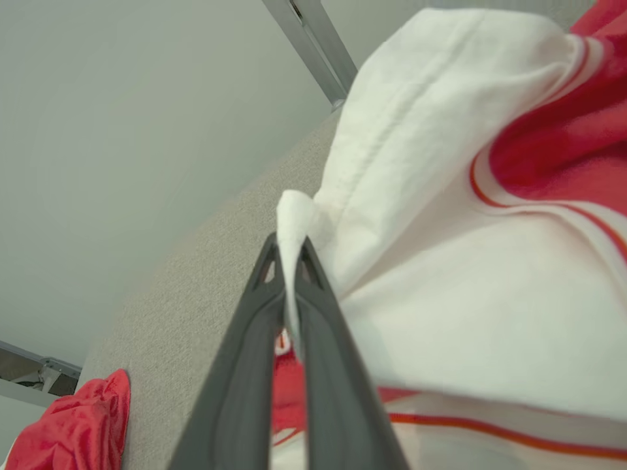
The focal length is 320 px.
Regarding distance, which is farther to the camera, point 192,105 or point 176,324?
point 192,105

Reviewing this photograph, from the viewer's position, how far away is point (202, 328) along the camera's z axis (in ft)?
0.829

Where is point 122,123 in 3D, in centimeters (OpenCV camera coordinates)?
(-35.0, -20.5, 53.9)

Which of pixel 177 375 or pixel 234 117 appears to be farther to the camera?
pixel 234 117

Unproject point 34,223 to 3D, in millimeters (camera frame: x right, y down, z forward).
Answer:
(-574, -22, 583)

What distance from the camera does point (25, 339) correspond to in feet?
2.412

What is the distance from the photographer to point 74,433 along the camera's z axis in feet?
0.720

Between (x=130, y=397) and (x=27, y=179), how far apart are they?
1.743ft

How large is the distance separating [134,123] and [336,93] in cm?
39.7

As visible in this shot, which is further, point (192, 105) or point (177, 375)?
point (192, 105)

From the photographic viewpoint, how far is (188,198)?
2.187 feet

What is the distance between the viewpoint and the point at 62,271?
66.3 cm

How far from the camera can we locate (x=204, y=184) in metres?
0.661

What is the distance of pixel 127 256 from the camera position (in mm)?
698

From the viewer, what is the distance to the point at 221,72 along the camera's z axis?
1.803 feet

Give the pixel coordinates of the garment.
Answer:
(445, 261)

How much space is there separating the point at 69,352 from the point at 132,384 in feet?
2.530

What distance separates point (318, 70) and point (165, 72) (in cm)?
28.3
